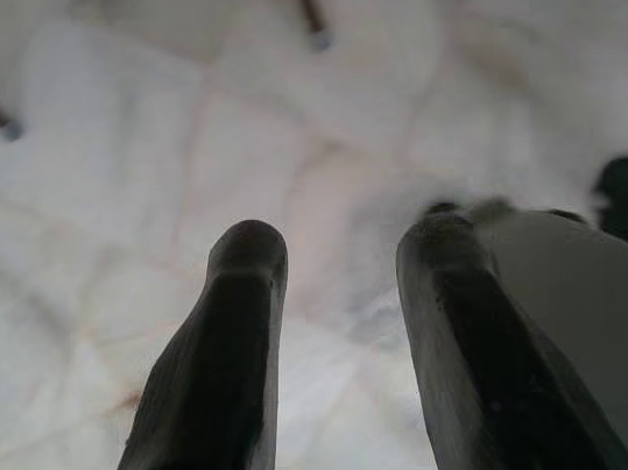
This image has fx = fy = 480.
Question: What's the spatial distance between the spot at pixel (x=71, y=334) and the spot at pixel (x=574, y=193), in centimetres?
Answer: My estimate is 65.2 cm.

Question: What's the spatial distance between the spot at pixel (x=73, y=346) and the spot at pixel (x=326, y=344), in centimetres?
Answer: My estimate is 34.1 cm.

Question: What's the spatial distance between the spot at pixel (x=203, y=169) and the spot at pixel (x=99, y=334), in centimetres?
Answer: My estimate is 26.3 cm.

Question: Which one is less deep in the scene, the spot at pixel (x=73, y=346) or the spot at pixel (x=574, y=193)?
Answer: That would be the spot at pixel (x=574, y=193).

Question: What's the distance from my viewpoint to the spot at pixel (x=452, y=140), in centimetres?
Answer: It's about 54.4 cm away.

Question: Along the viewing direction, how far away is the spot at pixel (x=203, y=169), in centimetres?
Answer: Approximately 58.1 cm.

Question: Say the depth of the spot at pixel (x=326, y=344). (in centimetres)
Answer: Depth: 59.6 cm.

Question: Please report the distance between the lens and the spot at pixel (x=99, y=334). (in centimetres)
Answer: 62.8 cm.

